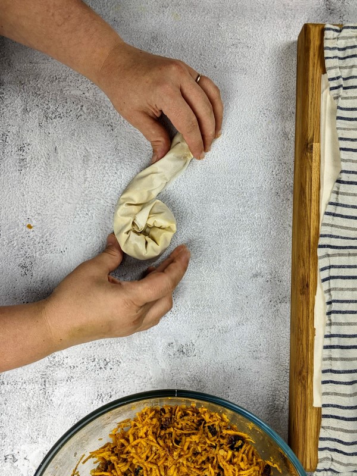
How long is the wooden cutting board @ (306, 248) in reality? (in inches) In the real world, the longest dimension of the wooden cutting board @ (306, 248) is about 18.9 in.
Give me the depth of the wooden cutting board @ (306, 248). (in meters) In camera coordinates, the wooden cutting board @ (306, 248) has a depth of 0.684 m.
